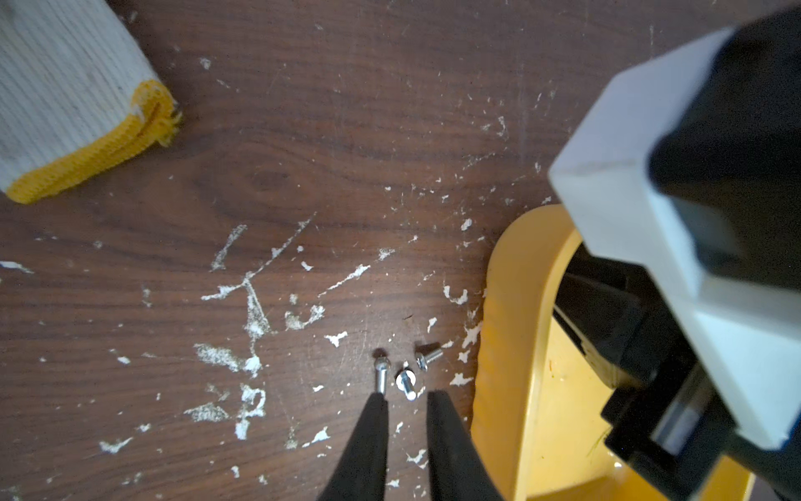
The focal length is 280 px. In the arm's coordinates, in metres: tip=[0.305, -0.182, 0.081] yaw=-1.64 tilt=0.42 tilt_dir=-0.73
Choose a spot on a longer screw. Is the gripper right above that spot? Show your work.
Longer screw: at (382, 362)
Where the gripper would land: (371, 324)
Gap right in the picture ≈ 0.004 m
Gap up in the picture ≈ -0.020 m
Picture right, in the arm's axes = (cos(yaw), sin(yaw)) = (cos(-1.64), sin(-1.64)) = (-0.069, -0.998)
Picture up, in the arm's axes = (-sin(yaw), cos(yaw)) = (0.998, -0.069)
Move = gap right × picture right + gap up × picture up = 0.004 × (-0.069, -0.998) + (-0.020) × (0.998, -0.069) = (-0.020, -0.003) m
Target = tip + move = (0.305, -0.182) + (-0.020, -0.003) = (0.285, -0.185) m
Distance to move = √((-0.020)² + (-0.003)²) = 0.02022 m
Lined up (within 0.02 m)? 0.02022 ≥ 0.02, so no
